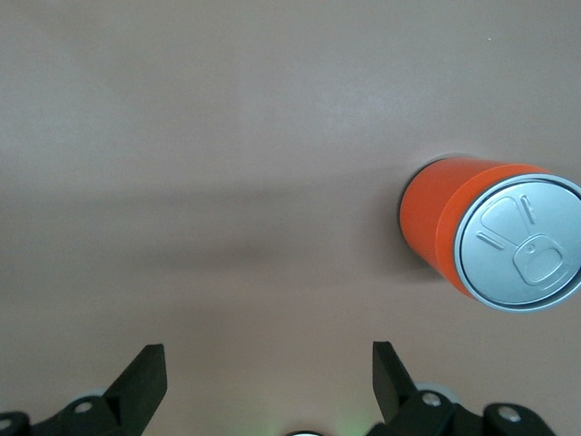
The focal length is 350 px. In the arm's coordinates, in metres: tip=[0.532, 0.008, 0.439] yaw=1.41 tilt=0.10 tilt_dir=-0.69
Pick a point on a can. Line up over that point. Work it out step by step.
Can: at (495, 224)
Where the gripper would land: (297, 200)
Offset right in the picture ≈ 0.230 m
Offset up in the picture ≈ 0.003 m
Picture right, in the arm's axes = (cos(yaw), sin(yaw)) = (cos(1.41), sin(1.41)) = (0.160, 0.987)
Picture up, in the arm's axes = (-sin(yaw), cos(yaw)) = (-0.987, 0.160)
Move = offset right · picture right + offset up · picture up = 0.230 · (0.160, 0.987) + 0.003 · (-0.987, 0.160) = (0.034, 0.227) m
New position = tip + move = (0.532, 0.008) + (0.034, 0.227) = (0.566, 0.235) m
Length of the move = √(0.034² + 0.227²) = 0.230 m
Lined up already (within 0.02 m)? 0.230 ≥ 0.02, so no
